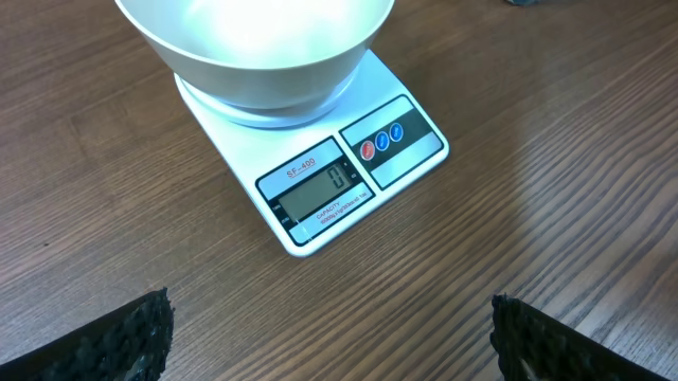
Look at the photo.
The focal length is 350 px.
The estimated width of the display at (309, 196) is 0.8 in.
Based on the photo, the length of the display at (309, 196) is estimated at 2.0 in.
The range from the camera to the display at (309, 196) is 9.4 in.
